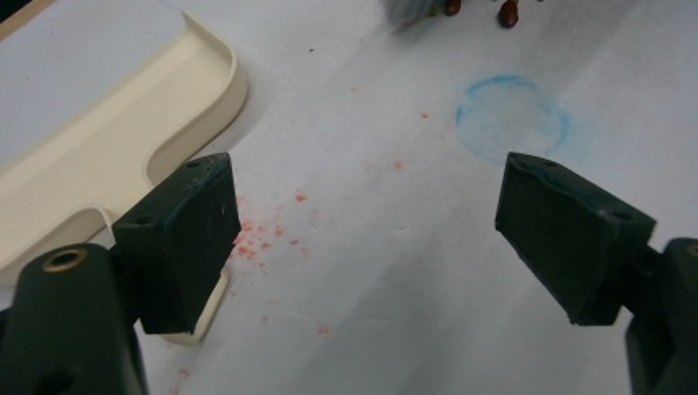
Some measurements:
**Question:** whats closer to the camera the point at (425, 265) or the point at (66, 68)
(A) the point at (425, 265) (B) the point at (66, 68)
**Answer:** A

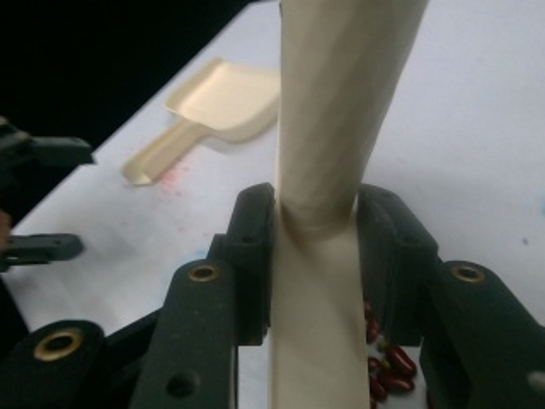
**Question:** whats closer to the camera the point at (544, 305) or the point at (150, 293)
(A) the point at (544, 305) (B) the point at (150, 293)
**Answer:** A

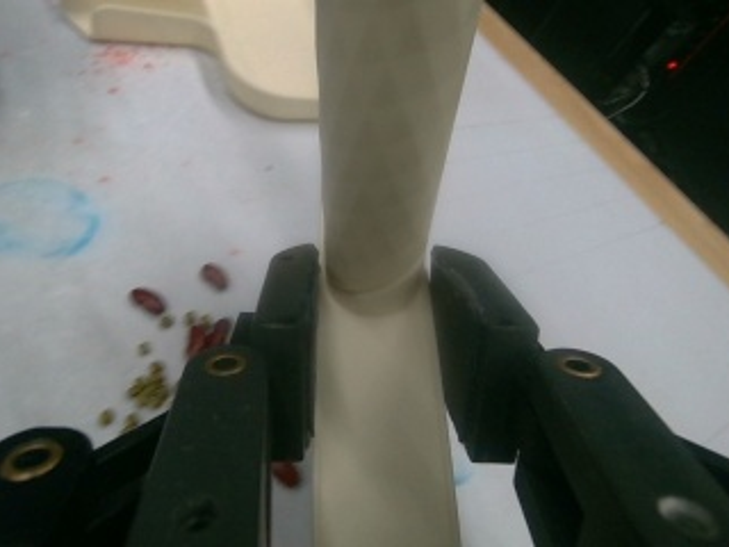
**Question:** whats closer to the camera the point at (438, 331) or the point at (213, 108)
(A) the point at (213, 108) (B) the point at (438, 331)
**Answer:** B

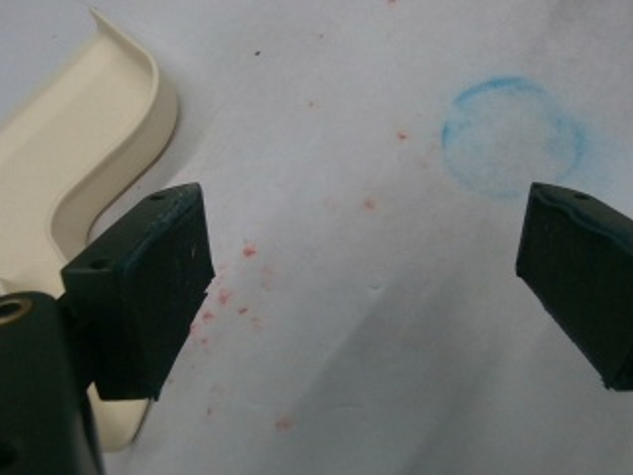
**Question:** whats closer to the camera the point at (179, 133) or the point at (317, 155)
(A) the point at (317, 155) (B) the point at (179, 133)
**Answer:** A

